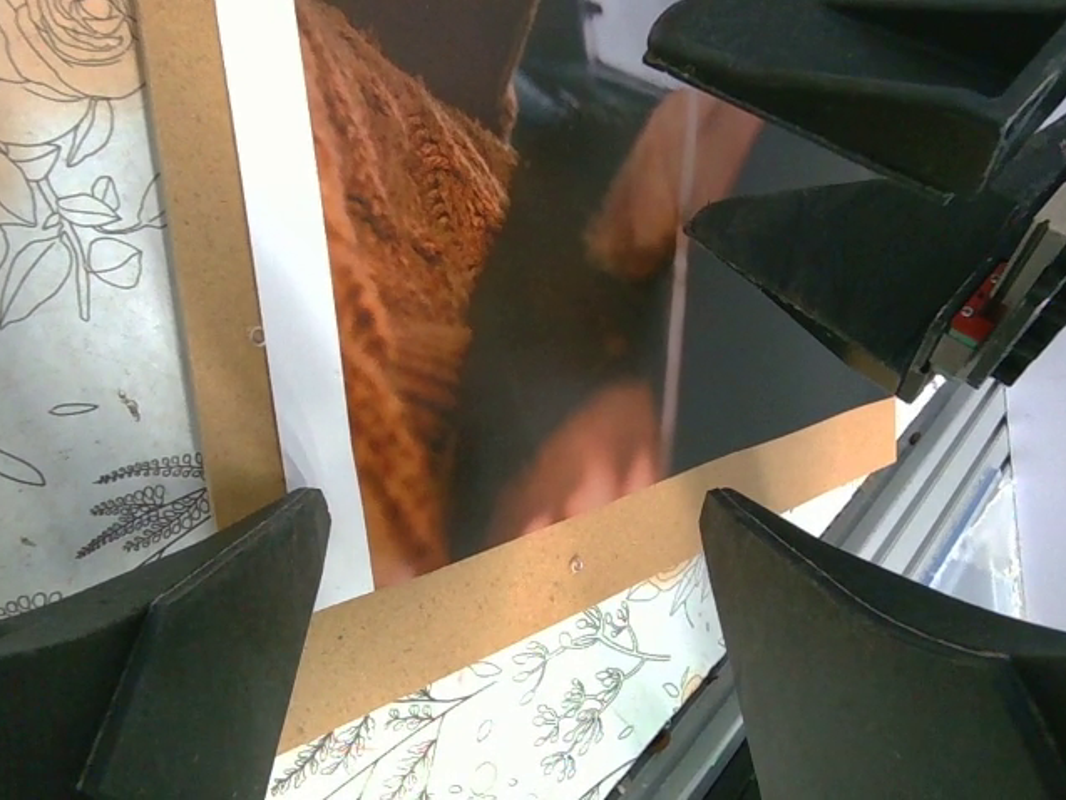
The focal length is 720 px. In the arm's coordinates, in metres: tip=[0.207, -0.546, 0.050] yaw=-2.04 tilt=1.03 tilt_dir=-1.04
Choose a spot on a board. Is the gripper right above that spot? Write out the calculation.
Board: at (599, 574)
Where the gripper would land: (429, 477)
Gap right in the picture ≈ 0.060 m
Gap up in the picture ≈ -0.036 m
Picture right, in the arm's axes = (cos(yaw), sin(yaw)) = (cos(-2.04), sin(-2.04)) = (-0.452, -0.892)
Picture up, in the arm's axes = (-sin(yaw), cos(yaw)) = (0.892, -0.452)
Move = gap right × picture right + gap up × picture up = 0.060 × (-0.452, -0.892) + (-0.036) × (0.892, -0.452) = (-0.059, -0.037) m
Goal = tip + move = (0.207, -0.546) + (-0.059, -0.037) = (0.148, -0.583) m
Distance to move = √((-0.059)² + (-0.037)²) = 0.070 m
Lined up (within 0.02 m)? 0.070 ≥ 0.02, so no
